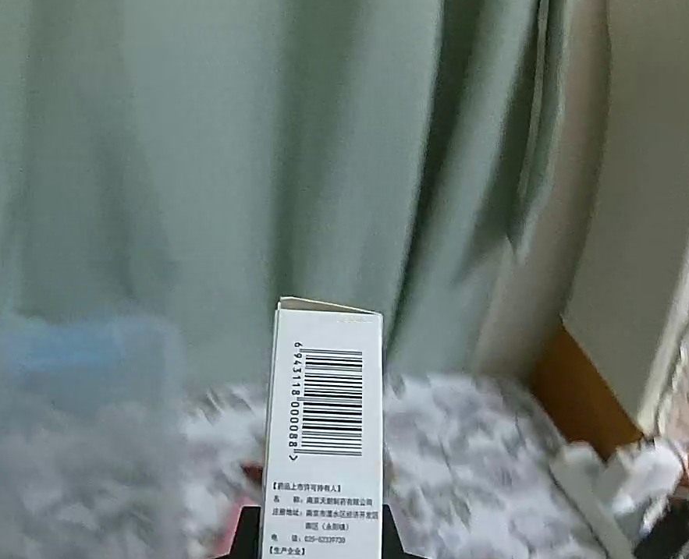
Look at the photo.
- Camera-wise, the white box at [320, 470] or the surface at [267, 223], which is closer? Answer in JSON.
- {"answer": "white box at [320, 470]"}
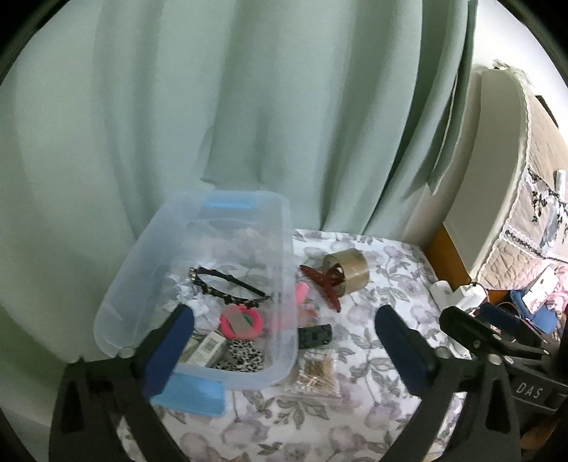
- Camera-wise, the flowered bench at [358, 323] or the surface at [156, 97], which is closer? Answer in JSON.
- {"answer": "surface at [156, 97]"}
